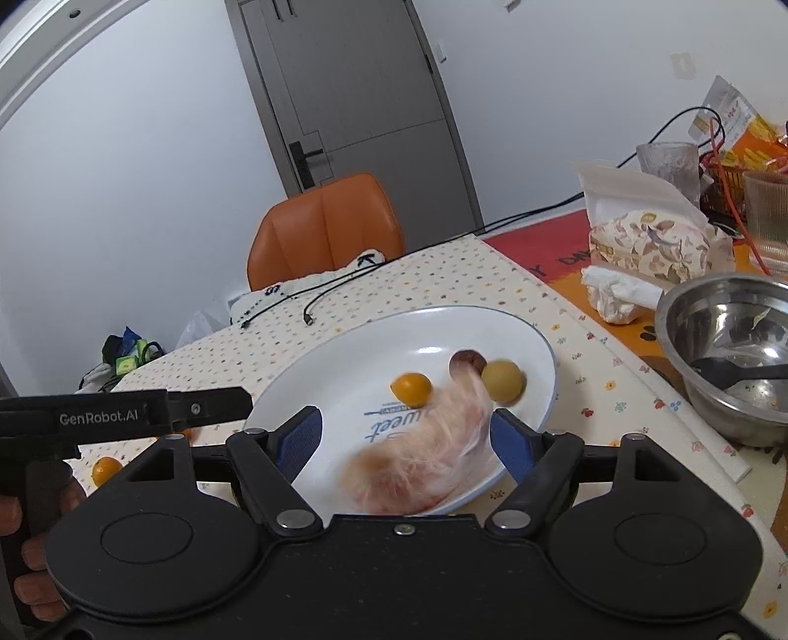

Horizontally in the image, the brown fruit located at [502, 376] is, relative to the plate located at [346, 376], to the right.
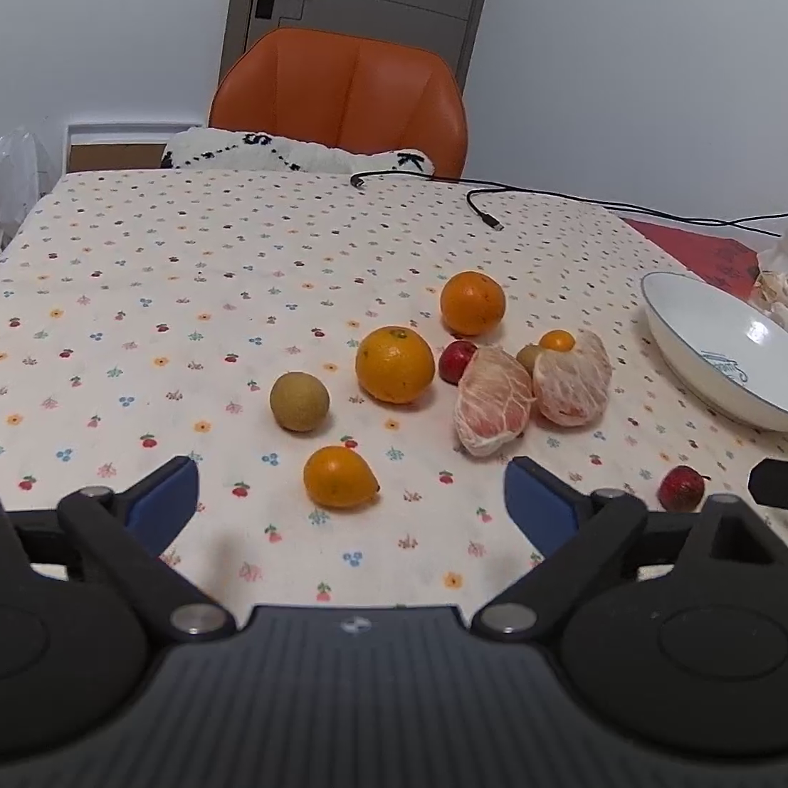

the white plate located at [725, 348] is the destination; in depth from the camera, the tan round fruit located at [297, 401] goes farther
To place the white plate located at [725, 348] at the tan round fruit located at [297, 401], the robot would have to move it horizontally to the left in the image.
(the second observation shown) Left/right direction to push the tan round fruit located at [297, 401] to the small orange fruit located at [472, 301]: right.
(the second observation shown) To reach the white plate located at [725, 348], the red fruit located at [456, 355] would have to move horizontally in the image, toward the right.
